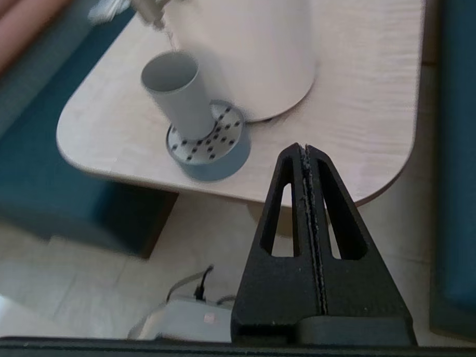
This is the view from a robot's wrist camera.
A scanner reads this picture one horizontal line at a time, beginning with the top line. Which of the tap or the cup does it reach first?
1: the cup 2: the tap

2: the tap

If this photo were turned upside down, which would then appear higher in it: the cup or the tap?
1: the tap 2: the cup

2: the cup

After a horizontal flip of this frame, like a selfie preview, where would the tap appear: right or left?
1: right 2: left

1: right

Measured horizontally, which side edge of the photo is a shorter distance from the tap: left or right?
1: left 2: right

1: left

